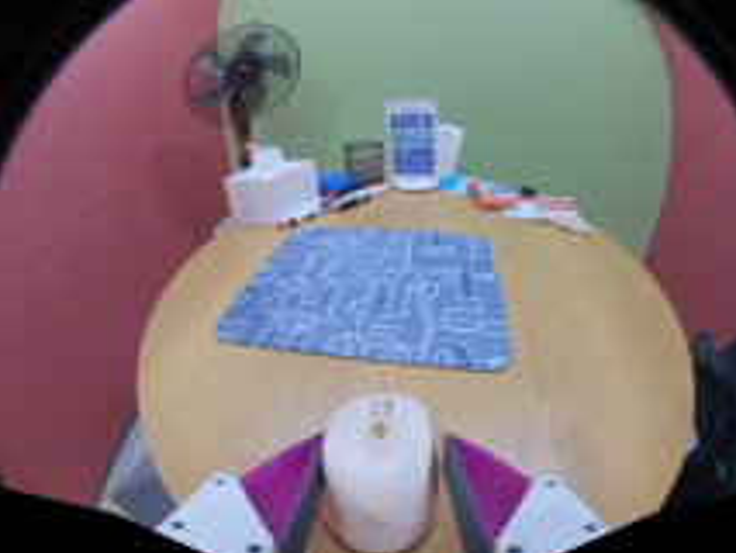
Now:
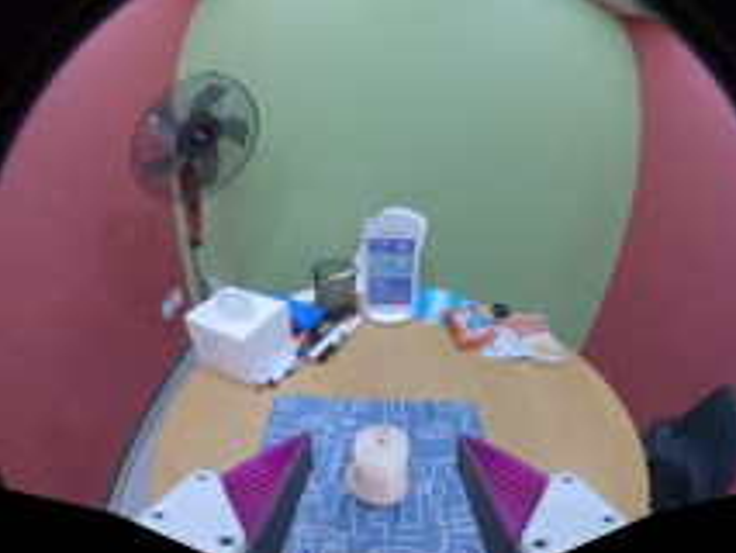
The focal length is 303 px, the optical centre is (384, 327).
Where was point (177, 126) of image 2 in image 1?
[224, 64]
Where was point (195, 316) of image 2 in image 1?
[233, 178]
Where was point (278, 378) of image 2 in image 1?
[299, 218]
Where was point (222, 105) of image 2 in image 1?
[265, 45]
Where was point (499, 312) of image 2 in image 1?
[526, 192]
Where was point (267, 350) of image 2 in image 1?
[292, 197]
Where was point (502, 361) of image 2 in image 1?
[522, 220]
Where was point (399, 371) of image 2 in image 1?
[414, 216]
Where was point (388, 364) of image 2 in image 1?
[405, 212]
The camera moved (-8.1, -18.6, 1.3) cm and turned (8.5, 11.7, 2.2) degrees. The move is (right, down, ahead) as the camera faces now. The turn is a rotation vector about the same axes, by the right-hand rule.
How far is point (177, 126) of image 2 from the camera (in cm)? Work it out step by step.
Match in image 1: (224, 64)
Lens distortion: too large to triangulate
Depth: about 56.9 cm
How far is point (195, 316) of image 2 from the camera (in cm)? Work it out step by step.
Match in image 1: (233, 178)
Lens distortion: too large to triangulate
Depth: about 42.7 cm
